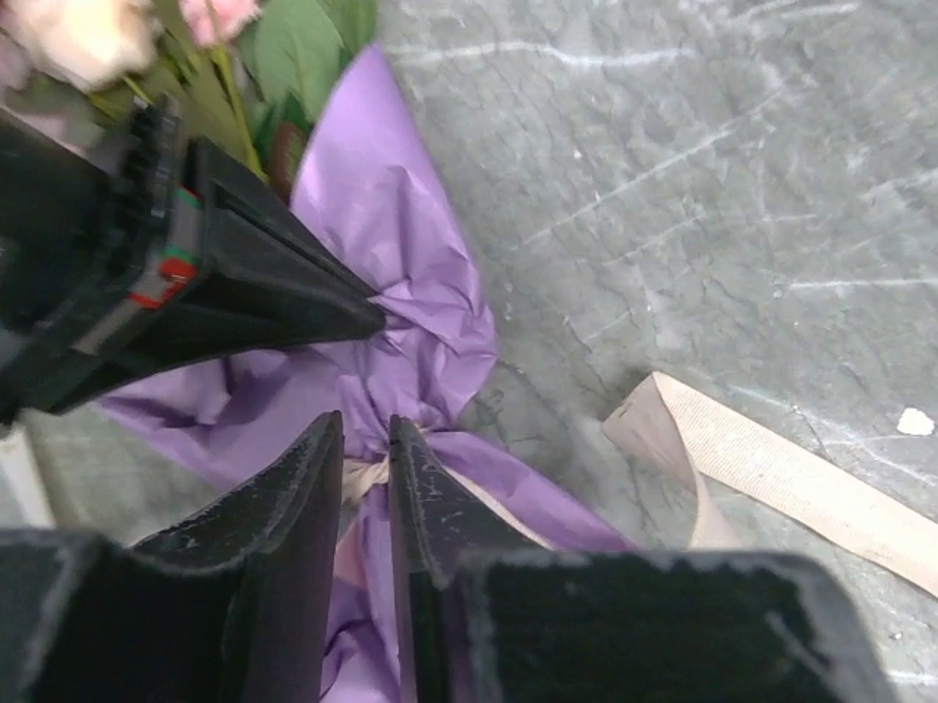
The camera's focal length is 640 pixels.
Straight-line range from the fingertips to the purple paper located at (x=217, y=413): 0.101m.
